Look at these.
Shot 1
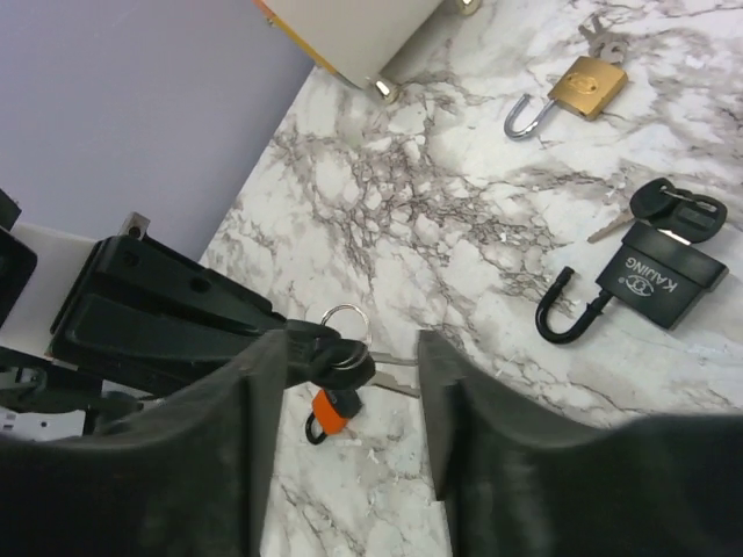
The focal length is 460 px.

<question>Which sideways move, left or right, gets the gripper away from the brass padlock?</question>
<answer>Left</answer>
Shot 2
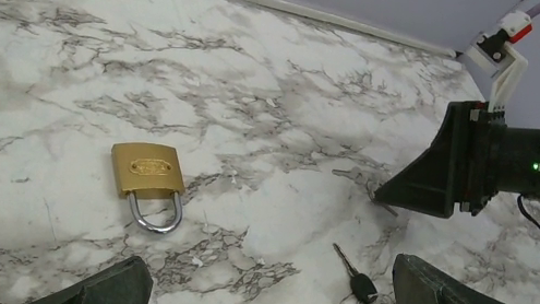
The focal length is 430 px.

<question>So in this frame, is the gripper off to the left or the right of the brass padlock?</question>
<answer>Right</answer>
